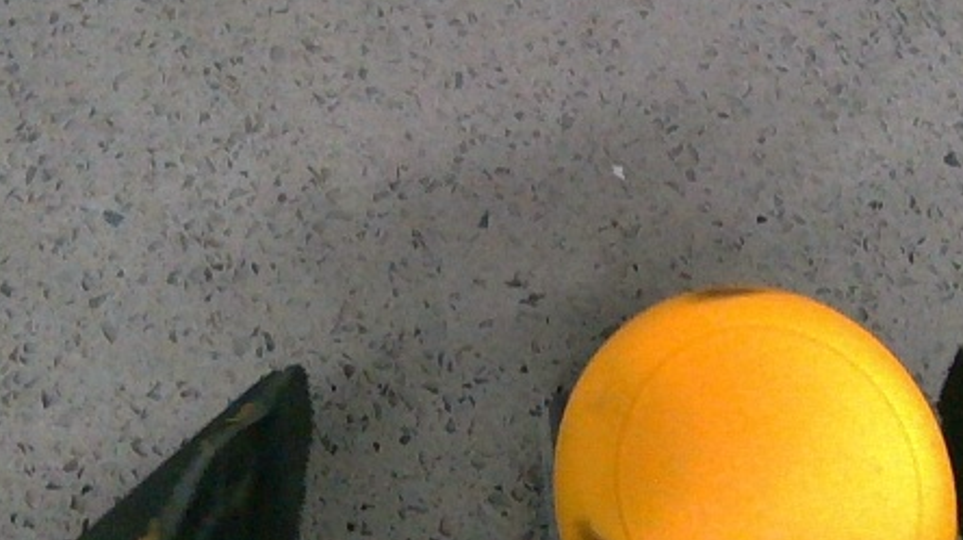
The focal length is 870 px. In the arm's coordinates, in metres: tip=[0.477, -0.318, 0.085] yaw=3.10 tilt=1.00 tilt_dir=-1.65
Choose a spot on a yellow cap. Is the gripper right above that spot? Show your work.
Yellow cap: at (753, 493)
Going straight down, the gripper lands at: (606, 387)
Error right in the image ~ 0.010 m
Error up in the image ~ -0.016 m
Image right, in the arm's axes = (cos(yaw), sin(yaw)) = (cos(3.10), sin(3.10)) = (-0.999, 0.042)
Image up, in the arm's axes = (-sin(yaw), cos(yaw)) = (-0.042, -0.999)
Move = error right * image right + error up * image up = 0.010 * (-0.999, 0.042) + (-0.016) * (-0.042, -0.999) = (-0.009, 0.016) m
New position = tip + move = (0.477, -0.318) + (-0.009, 0.016) = (0.468, -0.302) m
Length of the move = sqrt((-0.009)**2 + 0.016**2) = 0.018 m
Lined up (within 0.02 m)? 0.018 < 0.02, so yes
